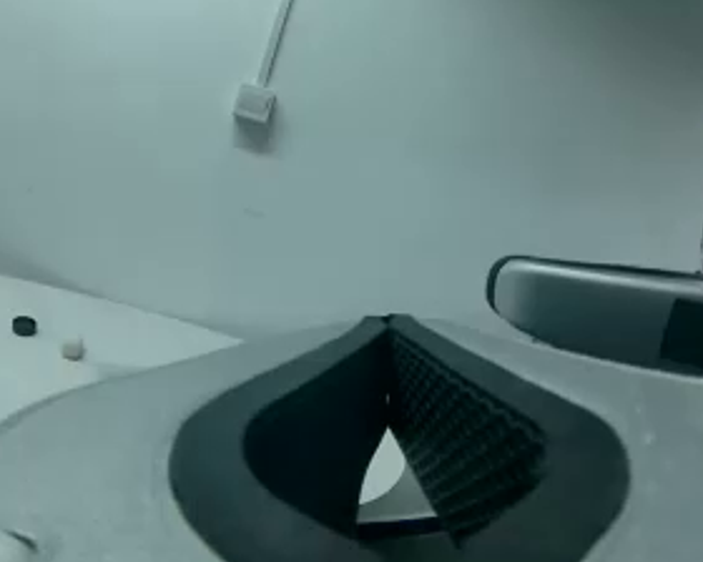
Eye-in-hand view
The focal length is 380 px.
Q: Which of the two, the spot at pixel (x=453, y=247) or the spot at pixel (x=340, y=475), is further from the camera?
[1] the spot at pixel (x=340, y=475)
[2] the spot at pixel (x=453, y=247)
A: 2
Q: Which sits closer to the camera, the spot at pixel (x=192, y=206) or the spot at pixel (x=633, y=111), in this frame?
[1] the spot at pixel (x=192, y=206)
[2] the spot at pixel (x=633, y=111)
A: 1
Q: Tell me how far into the scene the spot at pixel (x=438, y=169) sits, measured from the camera.
[1] 0.200 m
[2] 0.347 m
[3] 1.043 m
[4] 0.602 m
A: 3
Q: What's the camera depth reading for the spot at pixel (x=350, y=249)?
[1] 4.121 m
[2] 1.664 m
[3] 2.619 m
[4] 1.058 m
A: 4
Q: What is the Euclidean distance between the spot at pixel (x=633, y=111) and the spot at pixel (x=350, y=249)?
[1] 1.250 m
[2] 0.268 m
[3] 0.579 m
A: 1
Q: Tell me the distance from the viewpoint to the spot at pixel (x=189, y=314).
[1] 1.855 m
[2] 1.023 m
A: 2
